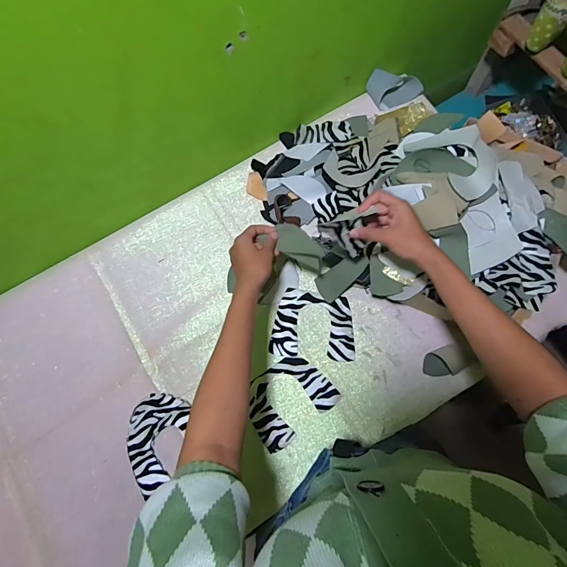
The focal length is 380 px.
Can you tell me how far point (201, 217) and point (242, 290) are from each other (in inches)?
12.75

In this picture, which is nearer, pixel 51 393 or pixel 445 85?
pixel 51 393

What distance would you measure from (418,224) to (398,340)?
0.835 ft

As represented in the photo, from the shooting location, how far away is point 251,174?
774 millimetres

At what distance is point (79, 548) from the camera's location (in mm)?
648

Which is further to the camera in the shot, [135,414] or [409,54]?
[409,54]

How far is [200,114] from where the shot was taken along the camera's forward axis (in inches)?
24.69

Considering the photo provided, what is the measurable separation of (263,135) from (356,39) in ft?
0.78

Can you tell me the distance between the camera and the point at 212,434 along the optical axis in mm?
384

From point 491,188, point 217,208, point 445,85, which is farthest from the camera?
point 445,85

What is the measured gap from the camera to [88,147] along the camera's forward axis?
0.57 metres

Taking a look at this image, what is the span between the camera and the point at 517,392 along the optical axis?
0.41m

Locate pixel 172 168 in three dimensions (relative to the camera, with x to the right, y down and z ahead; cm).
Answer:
(-20.6, -21.5, 70.2)

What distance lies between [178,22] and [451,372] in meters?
0.68

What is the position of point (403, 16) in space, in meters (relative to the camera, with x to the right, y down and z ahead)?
(0.225, -0.500, 0.692)

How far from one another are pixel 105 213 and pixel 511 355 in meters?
0.70

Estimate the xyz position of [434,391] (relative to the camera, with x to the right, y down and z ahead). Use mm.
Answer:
(266, 190, 657)

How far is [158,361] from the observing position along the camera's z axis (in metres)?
0.70

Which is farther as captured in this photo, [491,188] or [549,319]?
[549,319]

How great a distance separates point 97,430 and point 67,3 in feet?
2.08

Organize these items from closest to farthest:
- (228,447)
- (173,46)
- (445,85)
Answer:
(228,447)
(173,46)
(445,85)

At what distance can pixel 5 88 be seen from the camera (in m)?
0.44

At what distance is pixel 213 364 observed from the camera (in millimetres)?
440
